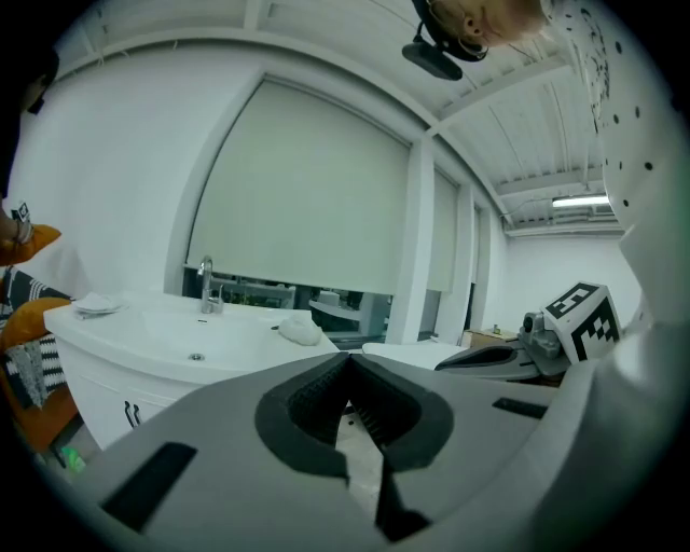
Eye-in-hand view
1. pixel x=459, y=276 vs pixel x=348, y=129, which is further away
A. pixel x=348, y=129
B. pixel x=459, y=276
B
2. Compare the depth of pixel x=384, y=254 and pixel x=329, y=180; which is closer to the camera?
A. pixel x=384, y=254
B. pixel x=329, y=180
B
3. So how far away from us is pixel x=431, y=321 in this picture?
A. 3.17 metres
B. 1.52 metres
C. 4.57 metres
D. 2.19 metres
D
4. Estimate the true distance between pixel x=348, y=129 and pixel x=431, y=321.
A. 5.20 metres
B. 2.55 metres
B
